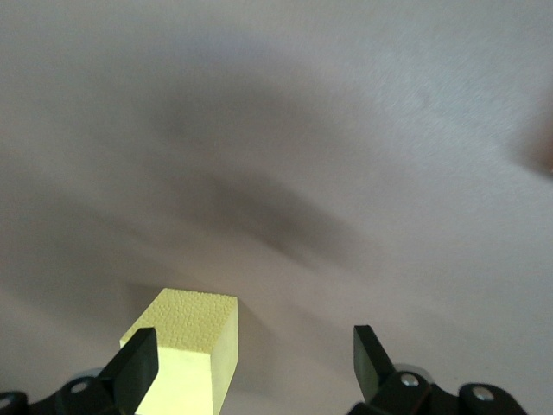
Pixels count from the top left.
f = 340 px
to get to the yellow block near [187, 346], which way does the gripper go and how far on each axis
In mm, please.

I'd say 45 millimetres left, 29 millimetres down and 38 millimetres forward.

